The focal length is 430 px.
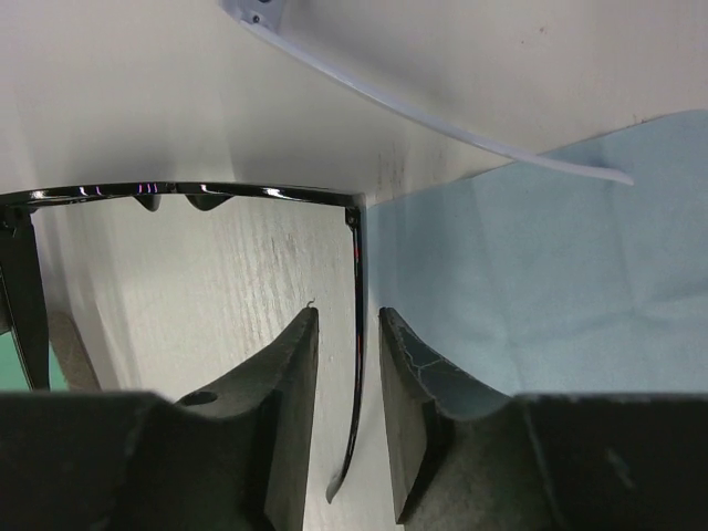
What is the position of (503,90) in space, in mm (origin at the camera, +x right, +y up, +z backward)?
(55, 65, -159)

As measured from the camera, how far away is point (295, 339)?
0.110 m

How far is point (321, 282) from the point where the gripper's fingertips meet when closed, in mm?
40

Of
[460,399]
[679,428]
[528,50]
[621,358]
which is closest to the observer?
[679,428]

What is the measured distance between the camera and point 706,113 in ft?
0.497

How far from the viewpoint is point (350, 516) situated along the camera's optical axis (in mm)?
212

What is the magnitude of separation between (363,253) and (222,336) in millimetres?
77

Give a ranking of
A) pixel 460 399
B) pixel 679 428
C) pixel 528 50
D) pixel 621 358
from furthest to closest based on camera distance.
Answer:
1. pixel 621 358
2. pixel 528 50
3. pixel 460 399
4. pixel 679 428

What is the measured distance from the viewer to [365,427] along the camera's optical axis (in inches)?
7.84

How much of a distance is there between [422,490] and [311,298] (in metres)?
0.128

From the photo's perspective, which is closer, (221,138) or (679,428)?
(679,428)

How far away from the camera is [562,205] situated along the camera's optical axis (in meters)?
0.165

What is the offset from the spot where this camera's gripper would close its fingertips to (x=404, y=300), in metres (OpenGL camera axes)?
(0.023, 0.003, -0.033)

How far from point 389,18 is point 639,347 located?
0.531 feet

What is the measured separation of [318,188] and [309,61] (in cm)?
4.8

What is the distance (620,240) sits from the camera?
0.541 feet

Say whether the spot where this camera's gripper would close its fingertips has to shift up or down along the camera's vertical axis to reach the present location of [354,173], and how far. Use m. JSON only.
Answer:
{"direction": "up", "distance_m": 0.054}

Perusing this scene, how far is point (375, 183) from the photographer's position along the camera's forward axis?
17.3 centimetres

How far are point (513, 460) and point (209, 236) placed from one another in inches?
6.84

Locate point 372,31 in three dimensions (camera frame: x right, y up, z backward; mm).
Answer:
(7, 88, -160)

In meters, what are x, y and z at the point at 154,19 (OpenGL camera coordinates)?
(-0.080, 0.099, -0.171)

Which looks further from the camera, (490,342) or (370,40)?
(490,342)

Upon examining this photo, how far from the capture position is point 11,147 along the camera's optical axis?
19.2 centimetres

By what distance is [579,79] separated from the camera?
0.507ft

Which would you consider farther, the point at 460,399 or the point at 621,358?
the point at 621,358

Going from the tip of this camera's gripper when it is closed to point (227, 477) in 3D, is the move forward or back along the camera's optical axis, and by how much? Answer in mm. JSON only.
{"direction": "back", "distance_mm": 96}

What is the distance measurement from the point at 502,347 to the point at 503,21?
12.6 centimetres
